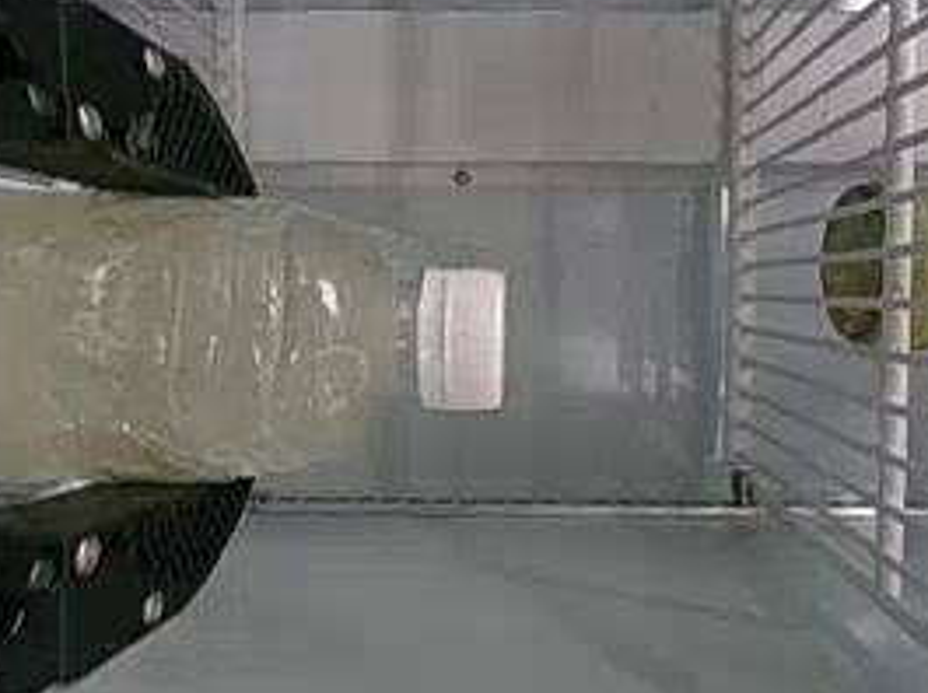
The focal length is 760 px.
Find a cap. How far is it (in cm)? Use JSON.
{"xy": [460, 302], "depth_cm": 15.6}
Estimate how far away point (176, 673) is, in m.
0.240
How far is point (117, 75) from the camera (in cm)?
13.6
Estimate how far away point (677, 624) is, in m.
0.274
